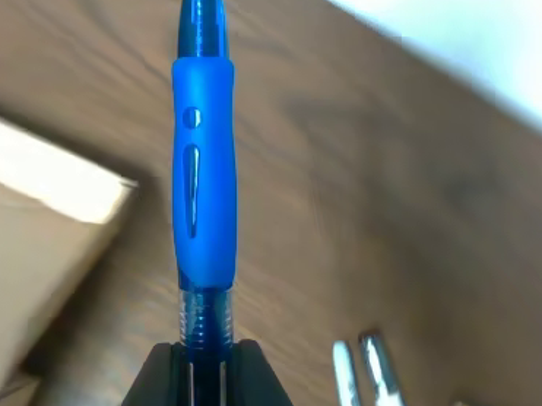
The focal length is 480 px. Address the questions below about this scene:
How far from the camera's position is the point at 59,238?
0.915 ft

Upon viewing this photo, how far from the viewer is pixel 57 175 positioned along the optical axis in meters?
0.290

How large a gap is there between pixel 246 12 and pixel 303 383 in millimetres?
282

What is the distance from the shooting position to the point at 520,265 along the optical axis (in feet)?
1.236

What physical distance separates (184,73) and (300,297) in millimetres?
270

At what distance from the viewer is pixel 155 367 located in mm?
78

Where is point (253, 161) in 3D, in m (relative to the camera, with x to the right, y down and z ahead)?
(-0.014, -0.030, 0.349)

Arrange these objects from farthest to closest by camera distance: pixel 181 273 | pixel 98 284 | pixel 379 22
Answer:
pixel 379 22
pixel 98 284
pixel 181 273

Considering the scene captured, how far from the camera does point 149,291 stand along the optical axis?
309mm

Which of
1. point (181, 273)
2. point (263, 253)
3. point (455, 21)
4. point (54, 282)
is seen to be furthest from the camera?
point (455, 21)

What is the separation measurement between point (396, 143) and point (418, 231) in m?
0.069

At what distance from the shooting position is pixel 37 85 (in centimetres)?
32.5

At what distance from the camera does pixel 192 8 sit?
79 millimetres

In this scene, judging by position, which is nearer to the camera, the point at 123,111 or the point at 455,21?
the point at 123,111

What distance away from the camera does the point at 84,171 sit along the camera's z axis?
286mm

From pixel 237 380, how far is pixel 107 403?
0.821 ft

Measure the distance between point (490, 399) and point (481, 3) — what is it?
27.2cm

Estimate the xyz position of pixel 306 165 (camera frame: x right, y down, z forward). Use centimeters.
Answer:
(2.5, -2.8, 35.8)

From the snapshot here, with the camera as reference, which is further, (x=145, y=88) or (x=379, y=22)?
(x=379, y=22)

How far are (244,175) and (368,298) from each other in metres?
0.123

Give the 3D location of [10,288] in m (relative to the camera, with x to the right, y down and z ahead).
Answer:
(-0.138, 0.045, 0.235)

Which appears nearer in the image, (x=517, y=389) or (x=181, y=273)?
(x=181, y=273)

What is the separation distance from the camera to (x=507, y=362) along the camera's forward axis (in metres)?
0.355
